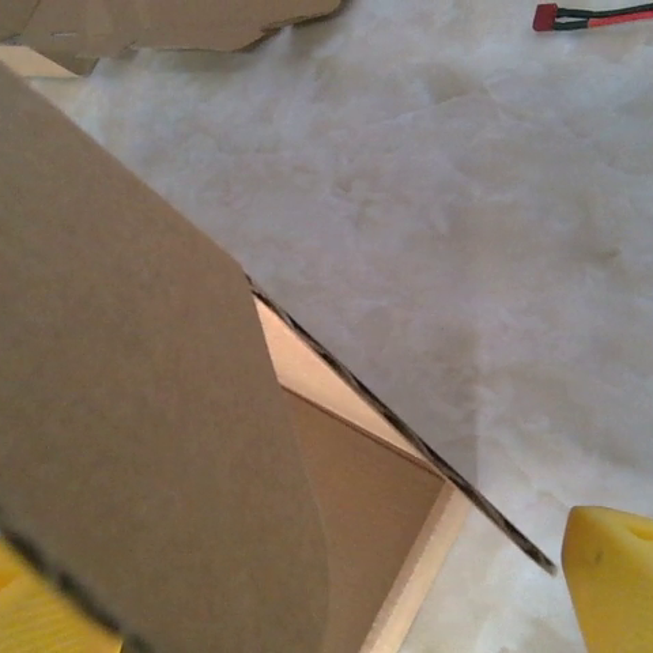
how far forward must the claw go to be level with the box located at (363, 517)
12.0 centimetres.

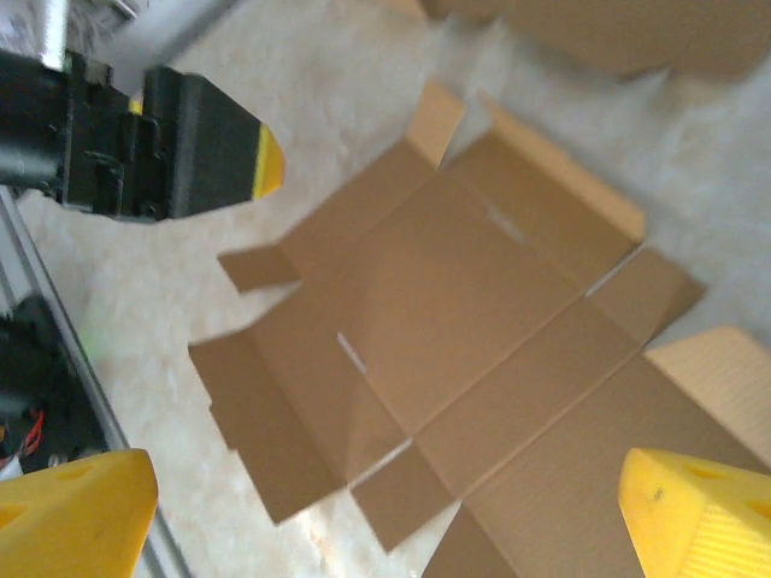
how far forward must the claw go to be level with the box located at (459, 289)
23.8 centimetres.

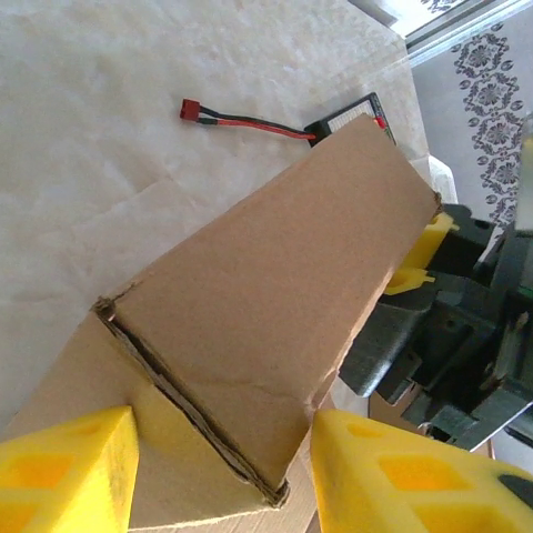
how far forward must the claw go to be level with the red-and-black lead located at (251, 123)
28.9 centimetres.

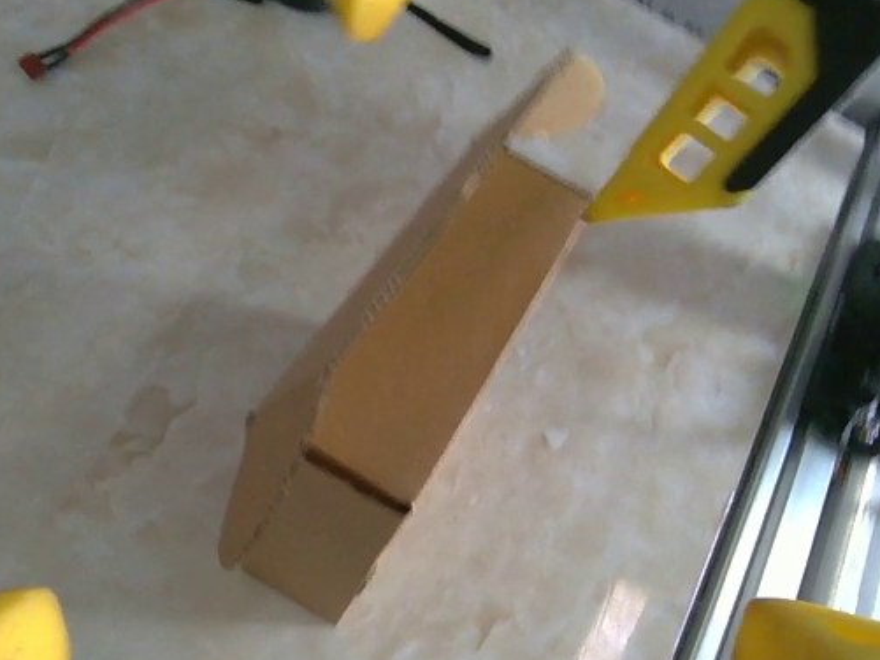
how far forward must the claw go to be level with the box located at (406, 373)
11.3 centimetres.

